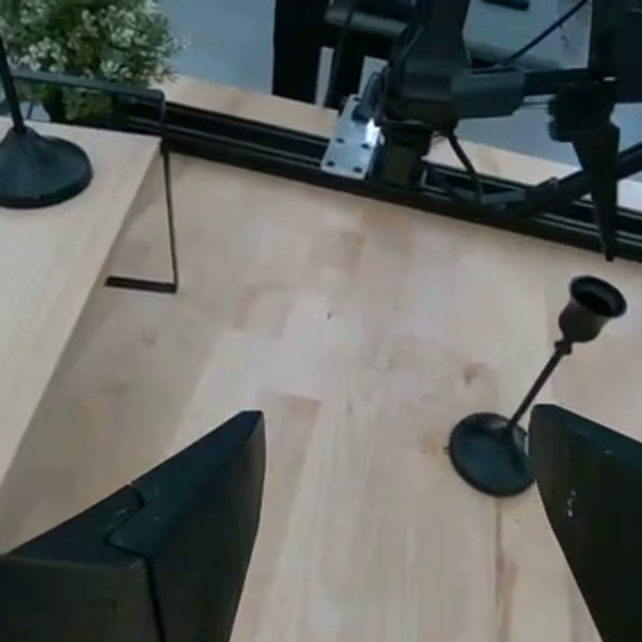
Across the image, toward the slim dark stem seen at (20, 122), which way does the black candle stick holder seen at (487, 437) need to go? Left or right?
left
To head to the black candle stick holder seen at (487, 437), should the slim dark stem seen at (20, 122) move down or up in the image?
down
Is 5 inches of forward travel too little to carry the fingertips to the point where they line up with the black candle stick holder seen at (487, 437)? (Y/N)
Y
